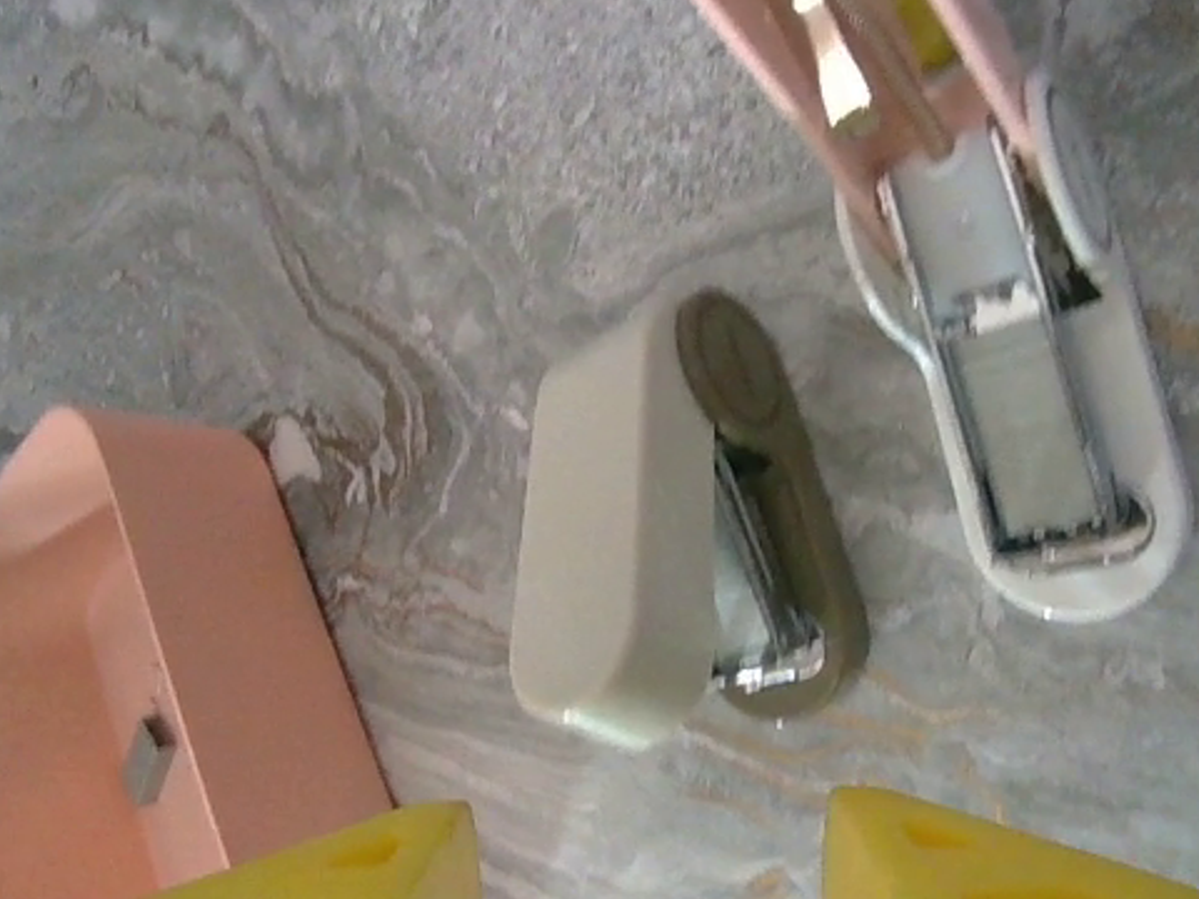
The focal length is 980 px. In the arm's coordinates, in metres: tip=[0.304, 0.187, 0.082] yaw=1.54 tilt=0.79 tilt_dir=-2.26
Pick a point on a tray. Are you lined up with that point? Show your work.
Tray: pixel (88, 620)
Where the gripper would land if lowered straight down: (927, 708)
Offset right in the picture ≈ -0.268 m
Offset up in the picture ≈ -0.006 m (measured parallel to the ground, though from here the point appears above the landing spot)
Picture right, in the arm's axes = (cos(yaw), sin(yaw)) = (cos(1.54), sin(1.54)) = (0.031, 1.000)
Picture up, in the arm's axes = (-sin(yaw), cos(yaw)) = (-1.000, 0.031)
Move = offset right · picture right + offset up · picture up = -0.268 · (0.031, 1.000) + (-0.006) · (-1.000, 0.031) = (-0.002, -0.268) m
Target = tip + move = (0.304, 0.187) + (-0.002, -0.268) = (0.302, -0.081) m
Distance to move = √((-0.002)² + (-0.268)²) = 0.268 m
Lined up (within 0.02 m)? 0.268 ≥ 0.02, so no
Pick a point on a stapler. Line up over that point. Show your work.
Stapler: pixel (1037, 370)
Where the gripper would land if lowered straight down: (927, 708)
Offset right in the picture ≈ 0.023 m
Offset up in the picture ≈ 0.047 m
Picture right, in the arm's axes = (cos(yaw), sin(yaw)) = (cos(1.54), sin(1.54)) = (0.031, 1.000)
Picture up, in the arm's axes = (-sin(yaw), cos(yaw)) = (-1.000, 0.031)
Move = offset right · picture right + offset up · picture up = 0.023 · (0.031, 1.000) + 0.047 · (-1.000, 0.031) = (-0.046, 0.024) m
Target = tip + move = (0.304, 0.187) + (-0.046, 0.024) = (0.258, 0.211) m
Distance to move = √((-0.046)² + 0.024²) = 0.052 m
Lined up already (within 0.02 m)? 0.052 ≥ 0.02, so no
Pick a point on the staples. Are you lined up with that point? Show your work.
Staples: pixel (148, 752)
Where the gripper would land if lowered straight down: (927, 708)
Offset right in the picture ≈ -0.224 m
Offset up in the picture ≈ -0.040 m
Picture right, in the arm's axes = (cos(yaw), sin(yaw)) = (cos(1.54), sin(1.54)) = (0.031, 1.000)
Picture up, in the arm's axes = (-sin(yaw), cos(yaw)) = (-1.000, 0.031)
Move = offset right · picture right + offset up · picture up = -0.224 · (0.031, 1.000) + (-0.040) · (-1.000, 0.031) = (0.033, -0.225) m
Target = tip + move = (0.304, 0.187) + (0.033, -0.225) = (0.337, -0.038) m
Distance to move = √(0.033² + (-0.225)²) = 0.227 m
Lined up (within 0.02 m)? 0.227 ≥ 0.02, so no
